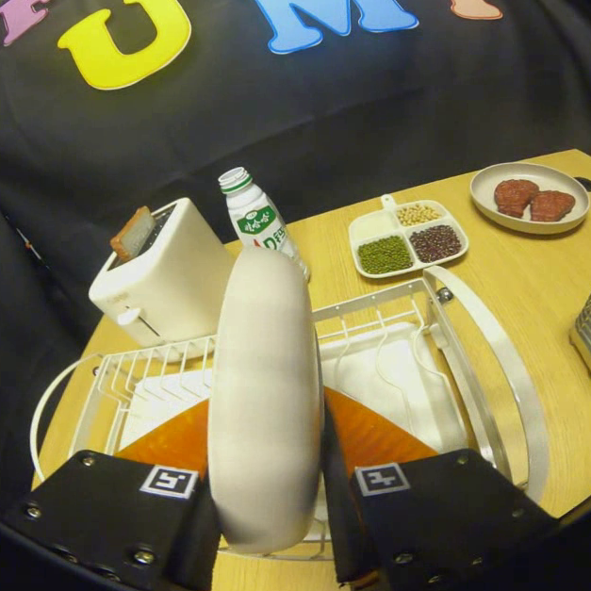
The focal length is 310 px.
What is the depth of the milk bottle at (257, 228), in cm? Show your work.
True size ≈ 5.7 cm
Endpoints: (239, 238), (281, 217)
Apparent size = sqrt((281 - 239)^2 + (238 - 217)^2) = 47 px
Distance = focal length * true size / apparent size = 310 * 5.7 / 47 = 37.6 cm
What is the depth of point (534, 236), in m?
0.321
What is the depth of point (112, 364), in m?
0.330
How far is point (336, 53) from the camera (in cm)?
47.2
